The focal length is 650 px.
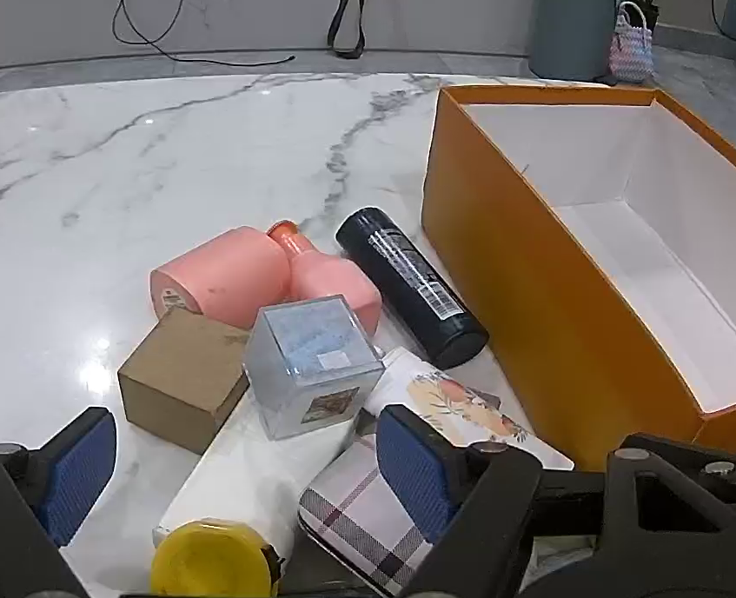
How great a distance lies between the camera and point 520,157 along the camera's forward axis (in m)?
0.500

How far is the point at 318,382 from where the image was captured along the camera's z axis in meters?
0.284

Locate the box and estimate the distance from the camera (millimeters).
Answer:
[545, 285], 345 millimeters

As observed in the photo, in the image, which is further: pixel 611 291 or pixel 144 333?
pixel 144 333

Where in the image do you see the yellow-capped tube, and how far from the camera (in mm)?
(242, 485), 292 mm

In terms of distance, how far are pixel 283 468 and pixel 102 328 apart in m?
0.172

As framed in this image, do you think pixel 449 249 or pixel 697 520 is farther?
pixel 449 249

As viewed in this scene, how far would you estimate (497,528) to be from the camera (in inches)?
3.19

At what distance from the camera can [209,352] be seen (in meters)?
0.330

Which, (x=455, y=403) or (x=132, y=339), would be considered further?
(x=132, y=339)

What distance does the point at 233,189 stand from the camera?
52.7cm

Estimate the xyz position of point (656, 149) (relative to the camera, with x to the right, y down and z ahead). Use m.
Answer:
(0.257, -0.125, 0.519)

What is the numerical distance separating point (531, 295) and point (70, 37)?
69.04 inches

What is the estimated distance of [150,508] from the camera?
1.010ft

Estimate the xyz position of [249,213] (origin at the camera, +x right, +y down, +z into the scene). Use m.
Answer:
(-0.093, -0.067, 0.503)

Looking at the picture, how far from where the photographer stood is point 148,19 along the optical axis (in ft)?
5.447

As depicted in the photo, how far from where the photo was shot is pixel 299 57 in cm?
179.5

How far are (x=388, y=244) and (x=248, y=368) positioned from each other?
6.28 inches

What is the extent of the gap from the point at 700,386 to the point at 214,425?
327 millimetres
